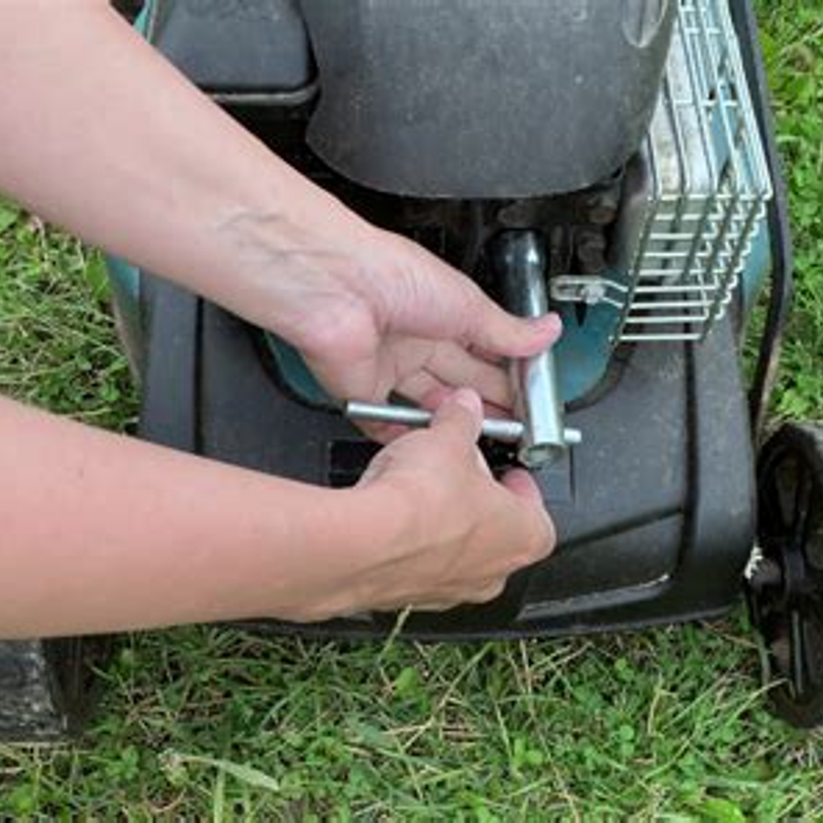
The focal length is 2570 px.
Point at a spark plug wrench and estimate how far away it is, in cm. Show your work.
Pixel: (540, 365)
Edges: (515, 232), (546, 465)
Size in pixels = sqrt((546 - 515)^2 + (465 - 232)^2) = 235 px
True size ≈ 11.6 cm
Distance = focal length * true size / size in pixels = 2570 * 11.6 / 235 = 126.9 cm
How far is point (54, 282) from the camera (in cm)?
164.9
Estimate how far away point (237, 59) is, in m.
1.19
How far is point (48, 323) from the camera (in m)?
1.62
